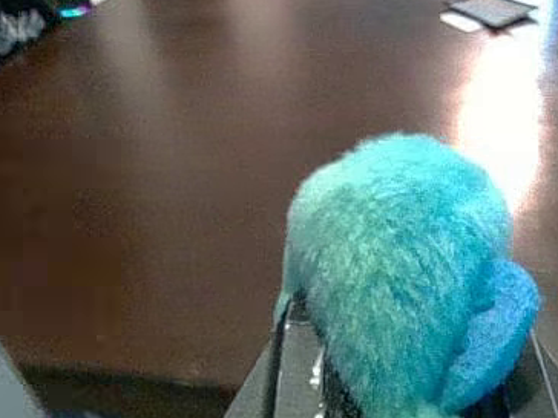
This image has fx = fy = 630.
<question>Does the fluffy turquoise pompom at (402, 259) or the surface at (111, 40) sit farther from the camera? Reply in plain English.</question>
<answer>It would be the surface at (111, 40).</answer>
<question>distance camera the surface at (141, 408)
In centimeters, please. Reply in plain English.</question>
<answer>Roughly 32.4 centimeters.</answer>
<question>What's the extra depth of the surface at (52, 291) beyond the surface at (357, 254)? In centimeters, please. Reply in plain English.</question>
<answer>The surface at (52, 291) is 30.6 centimeters farther back.</answer>
